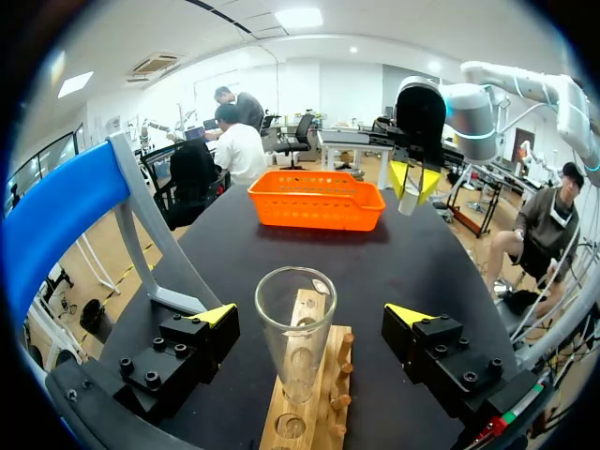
(1) which one closer to camera, point (330, 255) or point (279, 396)?
Options: point (279, 396) | point (330, 255)
Solution: point (279, 396)
(2) which one closer to camera, point (207, 305) or point (151, 242)?
Options: point (151, 242) | point (207, 305)
Solution: point (207, 305)
(3) which one closer to camera, point (191, 129) or point (173, 88)?
Options: point (191, 129) | point (173, 88)
Solution: point (191, 129)
(4) the depth at point (247, 306)?
Options: 15.3 inches | 21.5 inches | 10.9 inches
Solution: 10.9 inches
